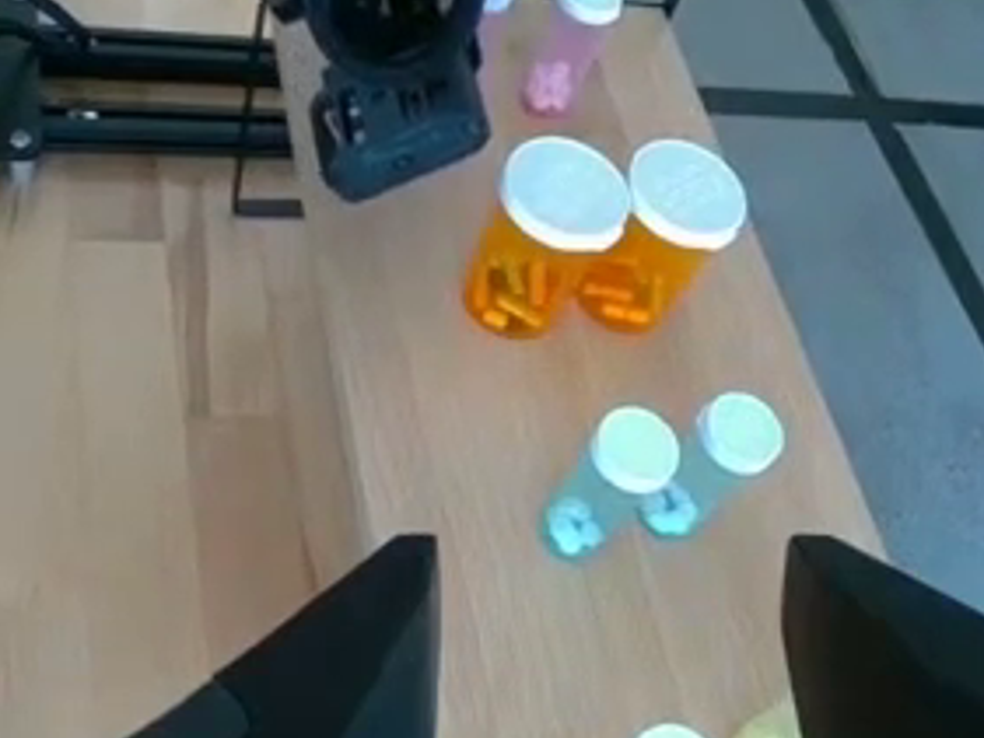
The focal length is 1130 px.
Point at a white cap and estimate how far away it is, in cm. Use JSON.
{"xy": [569, 201], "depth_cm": 38.9}
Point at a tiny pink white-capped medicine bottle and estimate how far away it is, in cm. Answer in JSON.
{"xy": [590, 1], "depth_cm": 46.3}
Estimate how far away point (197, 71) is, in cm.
64.4
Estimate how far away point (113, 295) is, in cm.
56.6
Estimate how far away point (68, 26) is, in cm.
61.3
